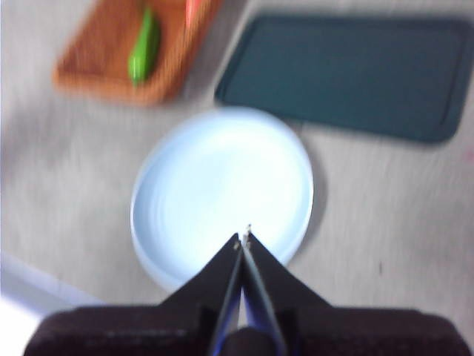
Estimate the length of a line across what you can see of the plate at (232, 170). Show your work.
Real size ~ 20.4 cm
Opposite edges: (130, 215), (311, 172)
Apparent size = sqrt((311 - 130)**2 + (215 - 172)**2) = 186 px
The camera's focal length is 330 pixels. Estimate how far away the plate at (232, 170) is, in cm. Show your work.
Distance = focal length * real size / apparent size = 330 * 20.4 / 186 = 36.2 cm
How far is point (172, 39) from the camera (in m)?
0.479
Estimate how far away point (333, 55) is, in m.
0.388
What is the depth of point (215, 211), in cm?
36.2
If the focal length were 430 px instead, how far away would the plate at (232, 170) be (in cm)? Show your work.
Distance = focal length * real size / apparent size = 430 * 20.4 / 186 = 47.2 cm
